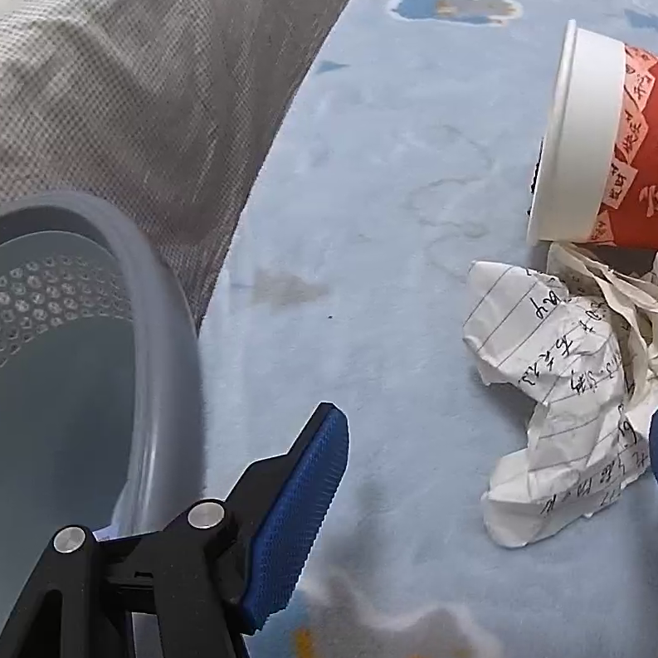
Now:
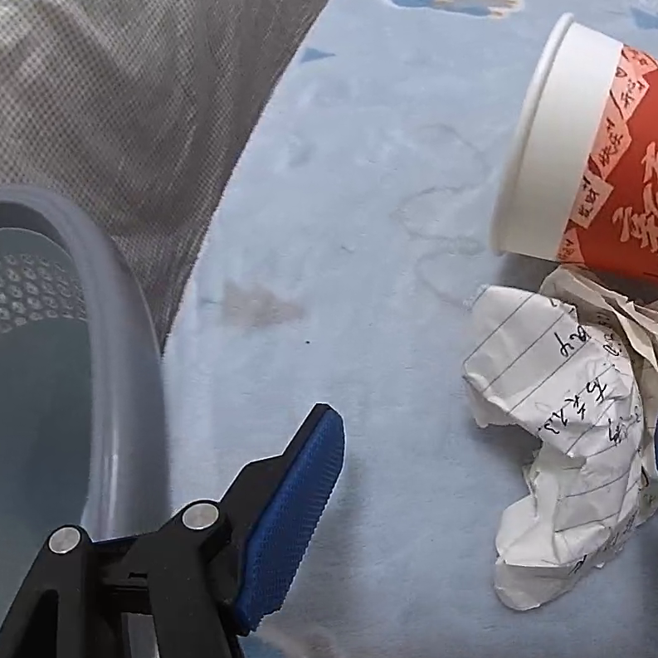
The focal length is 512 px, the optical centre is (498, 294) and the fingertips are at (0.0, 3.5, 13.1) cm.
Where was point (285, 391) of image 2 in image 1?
[310, 359]
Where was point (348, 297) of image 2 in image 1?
[366, 277]
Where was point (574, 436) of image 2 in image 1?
[546, 386]
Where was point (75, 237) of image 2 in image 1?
[115, 236]
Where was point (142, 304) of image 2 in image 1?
[179, 293]
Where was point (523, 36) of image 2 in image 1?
[522, 41]
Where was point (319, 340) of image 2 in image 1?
[340, 315]
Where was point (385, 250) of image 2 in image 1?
[398, 236]
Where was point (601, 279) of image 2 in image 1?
[603, 251]
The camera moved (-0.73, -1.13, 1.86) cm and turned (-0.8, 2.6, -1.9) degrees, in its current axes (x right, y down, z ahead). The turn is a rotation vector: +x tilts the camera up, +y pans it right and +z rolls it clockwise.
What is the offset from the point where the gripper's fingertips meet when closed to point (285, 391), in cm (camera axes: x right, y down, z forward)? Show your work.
Same point in image 1: (310, 359)
Lens distortion: too large to triangulate
Depth by eye ≈ 14.0 cm
Right of the camera ≈ -6.3 cm
Down from the camera ≈ 2.8 cm
From the fingertips = (right, down, depth) − fingertips = (-6.3, 2.8, 14.0) − (0.0, 3.5, 13.1) = (-6.3, -0.7, 0.9) cm
Between the fingers? no
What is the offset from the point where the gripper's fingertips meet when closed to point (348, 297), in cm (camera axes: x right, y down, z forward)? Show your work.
Same point in image 1: (366, 277)
Lens distortion: small
With the camera's turn undone = (366, 277) rotated by (0.8, -2.6, 1.9) degrees = (342, 265)
Shift in y = 265 − 297 = -32 px
Pixels from centre = 265 − 294 = -29 px
Depth = (focal length × move down − pixels from centre × move ahead) ÷ shift = (512 × (-1.13) − (-29) × 1.86) ÷ (-32) = (-578.56 − (-53.94)) ÷ (-32) = -524.62 ÷ (-32) = 16.4 cm
Right of the camera = (x − centre x) × depth ÷ focal length = (348 − 498) × 16.4 ÷ 512 = -4.8 cm
Down from the camera = (y − centre y) × depth ÷ focal length = (297 − 294) × 16.4 ÷ 512 = 0.1 cm
From the fingertips = (right, down, depth) − fingertips = (-4.8, 0.1, 16.4) − (0.0, 3.5, 13.1) = (-4.8, -3.4, 3.3) cm
Between the fingers? no
